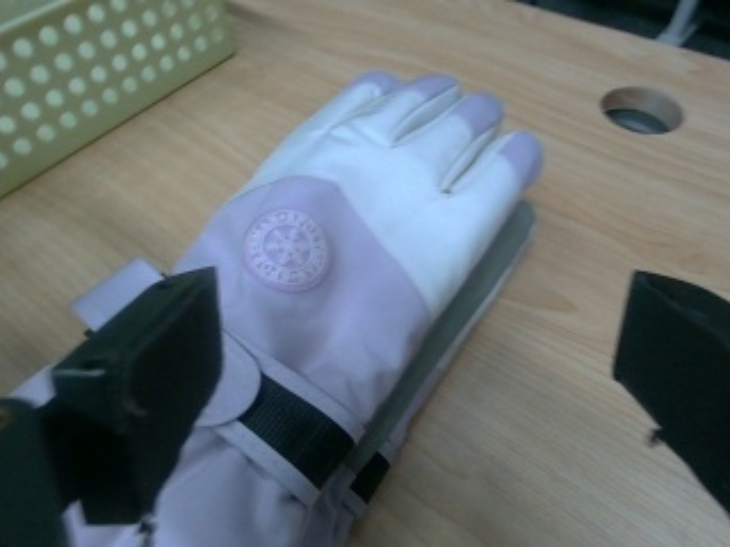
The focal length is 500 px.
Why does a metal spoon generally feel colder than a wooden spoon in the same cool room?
Metal conducts heat away from the hand faster than wood does.

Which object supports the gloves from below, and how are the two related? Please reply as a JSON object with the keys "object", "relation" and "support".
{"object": "gloves", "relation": "on", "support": "wooden surface"}

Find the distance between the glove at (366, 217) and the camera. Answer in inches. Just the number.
7.0

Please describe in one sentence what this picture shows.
A pair of lilac and white padded gloves with black straps lies on a light wooden surface near a perforated yellowish-green basket, with dark gripper jaws visible at the edges.

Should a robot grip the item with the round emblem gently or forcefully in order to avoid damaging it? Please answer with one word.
Gently

